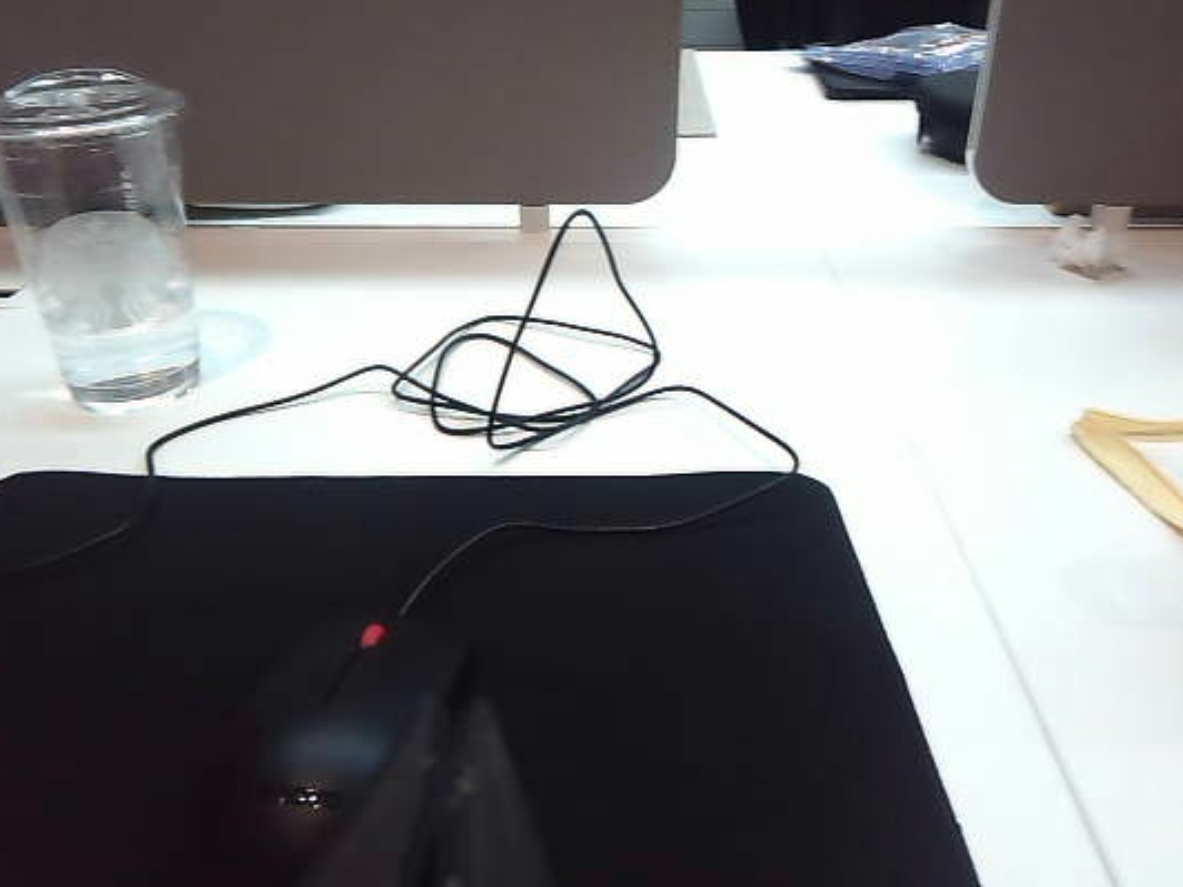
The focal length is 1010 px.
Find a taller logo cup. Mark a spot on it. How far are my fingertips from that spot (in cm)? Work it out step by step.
Where the fingertips would meet: pixel (458, 743), depth ~ 9.6 cm
Taller logo cup: pixel (92, 245), depth ~ 45.8 cm
Ahead = object depth - fingertip depth = 45.8 - 9.6 = 36.2 cm
Right of the fingertips ~ -19.9 cm
Down from the fingertips ~ -8.4 cm
Straight-line distance = sqrt(ahead**2 + right**2 + down**2) = sqrt(36.2**2 + (-19.9)**2 + (-8.4)**2) = 42.2 cm
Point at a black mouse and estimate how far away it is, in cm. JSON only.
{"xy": [321, 765], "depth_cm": 26.5}
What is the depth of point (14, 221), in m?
0.46
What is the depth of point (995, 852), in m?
0.27
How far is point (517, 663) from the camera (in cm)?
33.1
